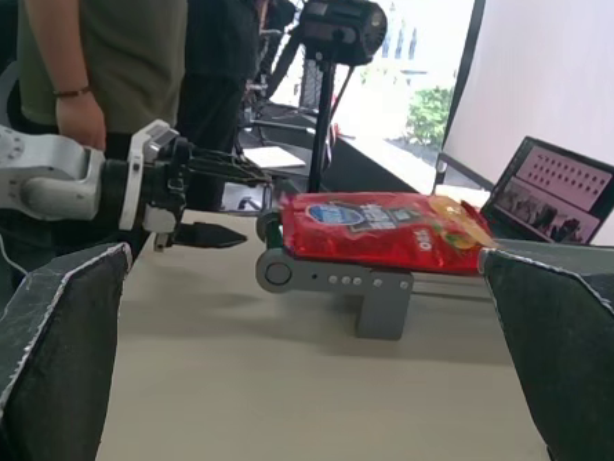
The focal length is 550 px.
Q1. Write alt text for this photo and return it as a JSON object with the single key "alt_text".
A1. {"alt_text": "A view between two dark gripper fingers of a shiny package on a small conveyor, with a robot arm on the left, people standing behind the table and an open laptop on the right."}

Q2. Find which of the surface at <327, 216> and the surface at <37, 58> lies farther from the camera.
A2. the surface at <37, 58>

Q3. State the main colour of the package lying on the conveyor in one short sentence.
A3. The package is mainly red.

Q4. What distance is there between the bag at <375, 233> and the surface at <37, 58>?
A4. around 26.7 in

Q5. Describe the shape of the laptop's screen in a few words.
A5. Rectangular, seen at an angle

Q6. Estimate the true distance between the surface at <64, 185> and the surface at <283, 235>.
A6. around 7.3 in

